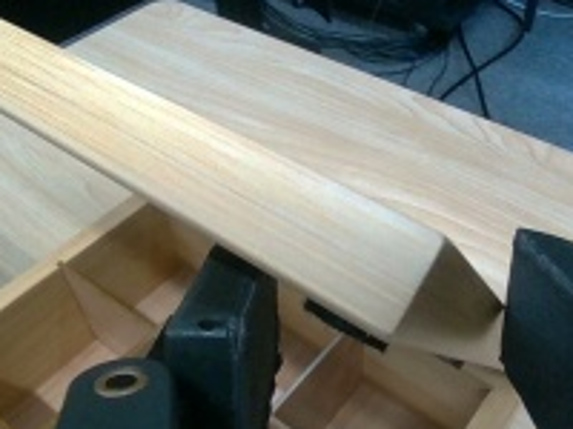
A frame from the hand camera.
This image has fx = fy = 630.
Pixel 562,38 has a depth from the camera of 172 centimeters.
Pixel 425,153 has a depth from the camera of 48 centimeters.
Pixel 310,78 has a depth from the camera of 56 centimeters.
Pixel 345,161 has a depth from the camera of 48 centimeters.
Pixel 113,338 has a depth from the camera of 34 centimeters.
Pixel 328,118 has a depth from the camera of 52 centimeters.
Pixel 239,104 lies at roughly 54 centimeters from the camera.
